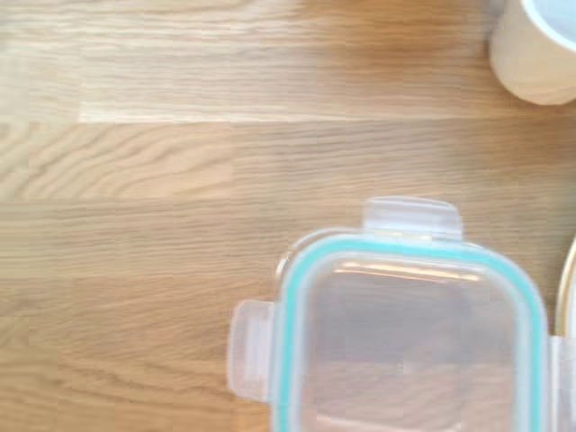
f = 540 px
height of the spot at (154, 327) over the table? 0.000 metres.
